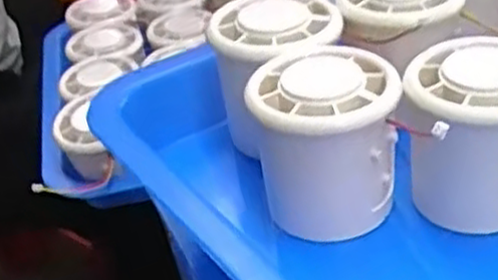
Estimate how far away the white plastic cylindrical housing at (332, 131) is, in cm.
30.6
